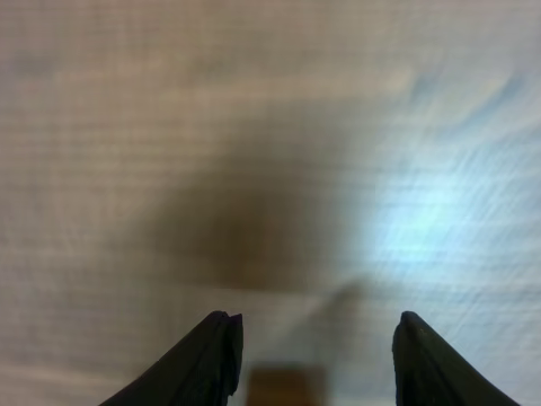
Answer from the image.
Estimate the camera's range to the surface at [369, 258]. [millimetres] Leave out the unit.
133

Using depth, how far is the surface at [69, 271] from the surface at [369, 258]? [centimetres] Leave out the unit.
11.8

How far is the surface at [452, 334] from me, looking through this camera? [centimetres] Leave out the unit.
12.6

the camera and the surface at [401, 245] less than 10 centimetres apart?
nope

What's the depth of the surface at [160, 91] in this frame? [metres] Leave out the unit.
0.151

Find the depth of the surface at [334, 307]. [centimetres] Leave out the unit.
13.4

